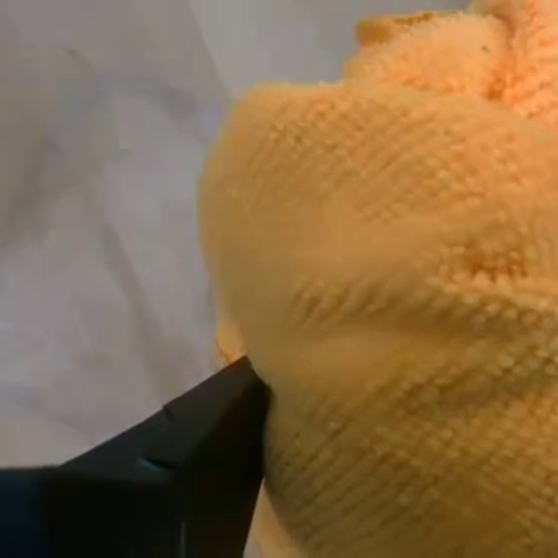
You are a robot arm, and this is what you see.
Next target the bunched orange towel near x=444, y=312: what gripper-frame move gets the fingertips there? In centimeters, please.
Right by 0.2 centimetres, then up by 3.0 centimetres, then back by 3.8 centimetres.

